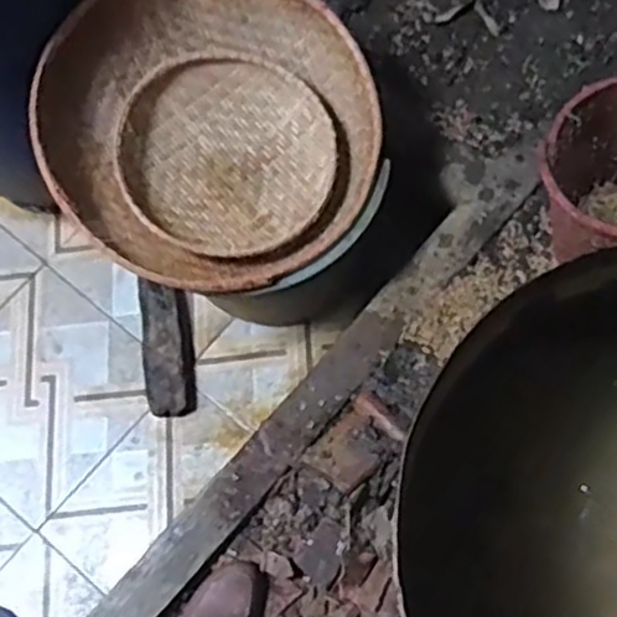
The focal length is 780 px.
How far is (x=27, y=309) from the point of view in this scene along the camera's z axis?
5.666 feet

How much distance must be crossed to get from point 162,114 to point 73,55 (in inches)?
6.21

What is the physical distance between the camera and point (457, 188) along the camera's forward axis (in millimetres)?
1511

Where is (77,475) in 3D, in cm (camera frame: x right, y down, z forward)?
(-44.8, 33.4, 156.2)

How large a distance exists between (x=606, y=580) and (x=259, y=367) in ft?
2.87

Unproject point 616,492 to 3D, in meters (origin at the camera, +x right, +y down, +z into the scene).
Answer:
(0.386, 0.230, 0.921)

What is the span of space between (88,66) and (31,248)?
0.52 metres

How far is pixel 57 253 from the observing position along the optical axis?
1757mm

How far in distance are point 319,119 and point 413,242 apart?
0.953 feet

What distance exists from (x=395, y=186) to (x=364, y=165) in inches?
8.61

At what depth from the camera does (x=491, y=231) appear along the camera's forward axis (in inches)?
56.70

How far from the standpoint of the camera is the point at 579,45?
5.119ft

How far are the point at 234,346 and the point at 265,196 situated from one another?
332mm

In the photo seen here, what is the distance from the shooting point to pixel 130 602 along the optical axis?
1288 millimetres

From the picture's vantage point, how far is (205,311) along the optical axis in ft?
5.29

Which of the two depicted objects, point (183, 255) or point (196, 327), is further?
point (196, 327)

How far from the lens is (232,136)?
1466 millimetres

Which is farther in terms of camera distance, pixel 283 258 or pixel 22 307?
pixel 22 307

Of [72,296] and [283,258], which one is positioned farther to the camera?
[72,296]

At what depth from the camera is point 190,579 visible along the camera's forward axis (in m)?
1.30

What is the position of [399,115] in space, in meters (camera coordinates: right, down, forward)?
(0.185, -0.368, 1.592)
